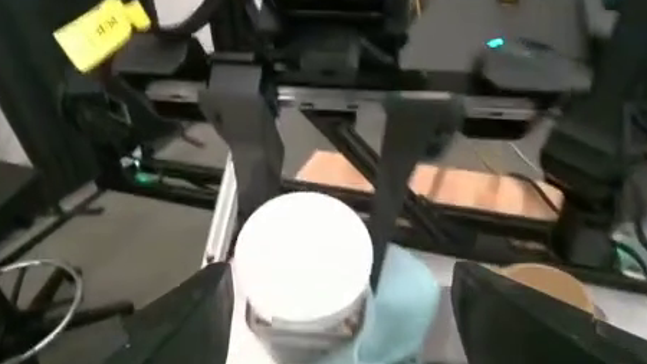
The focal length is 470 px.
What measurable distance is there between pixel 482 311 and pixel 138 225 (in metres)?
2.02

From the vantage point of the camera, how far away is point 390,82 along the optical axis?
203mm

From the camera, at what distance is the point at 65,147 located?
210.2cm

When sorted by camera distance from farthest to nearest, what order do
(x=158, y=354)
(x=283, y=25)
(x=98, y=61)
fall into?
(x=283, y=25) → (x=98, y=61) → (x=158, y=354)

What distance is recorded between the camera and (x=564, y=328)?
0.237 feet

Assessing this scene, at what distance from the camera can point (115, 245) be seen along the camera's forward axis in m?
1.82

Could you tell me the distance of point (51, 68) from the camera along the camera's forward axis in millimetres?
1961

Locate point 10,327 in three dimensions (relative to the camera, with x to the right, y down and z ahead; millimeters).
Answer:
(-946, 438, 1339)

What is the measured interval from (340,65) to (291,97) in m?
0.03

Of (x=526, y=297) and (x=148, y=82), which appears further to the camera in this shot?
(x=148, y=82)

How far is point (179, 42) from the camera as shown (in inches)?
7.66

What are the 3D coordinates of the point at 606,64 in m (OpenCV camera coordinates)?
(0.236, -0.099, 0.403)

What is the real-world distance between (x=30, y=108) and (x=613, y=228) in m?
2.14

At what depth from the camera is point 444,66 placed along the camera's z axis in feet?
2.82

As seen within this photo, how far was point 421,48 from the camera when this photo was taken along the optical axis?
96.7 centimetres

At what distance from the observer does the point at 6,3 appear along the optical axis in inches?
68.96

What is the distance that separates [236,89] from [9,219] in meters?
1.26

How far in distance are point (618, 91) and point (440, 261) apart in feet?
0.76

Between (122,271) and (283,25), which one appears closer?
(283,25)

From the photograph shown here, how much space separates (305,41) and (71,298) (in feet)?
5.25

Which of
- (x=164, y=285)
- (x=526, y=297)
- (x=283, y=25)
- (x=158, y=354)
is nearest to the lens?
(x=158, y=354)

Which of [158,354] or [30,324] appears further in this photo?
[30,324]

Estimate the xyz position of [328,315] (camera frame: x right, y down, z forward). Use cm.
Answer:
(0.1, 4.2, 14.6)
